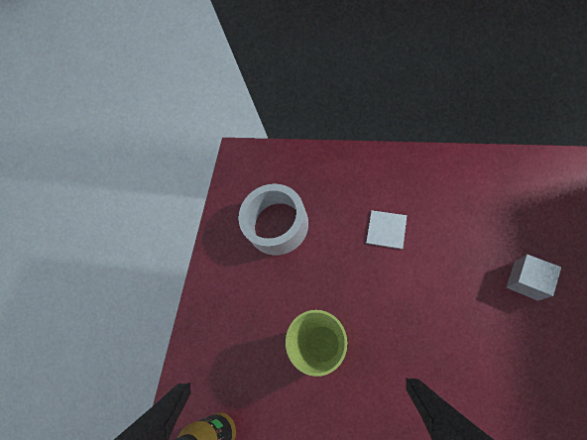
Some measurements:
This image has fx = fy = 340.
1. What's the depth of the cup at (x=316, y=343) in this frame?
about 468 millimetres
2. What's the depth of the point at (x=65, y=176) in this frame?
about 1669 millimetres
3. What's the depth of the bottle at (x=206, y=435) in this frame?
about 382 millimetres
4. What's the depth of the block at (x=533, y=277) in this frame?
about 419 millimetres
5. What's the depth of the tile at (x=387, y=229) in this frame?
about 508 millimetres
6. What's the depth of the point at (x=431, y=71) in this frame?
about 643 millimetres
